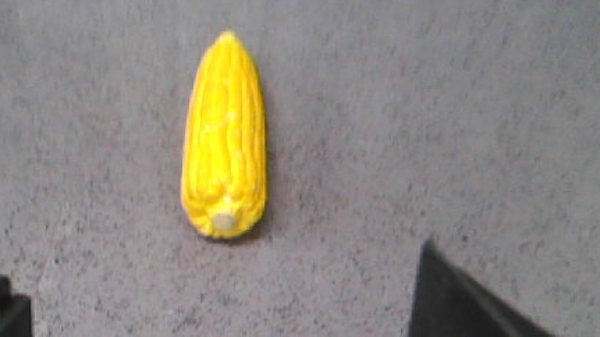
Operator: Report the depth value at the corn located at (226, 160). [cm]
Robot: I'd say 37.8 cm.
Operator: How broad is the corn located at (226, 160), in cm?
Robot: Best guess: 4.7 cm.
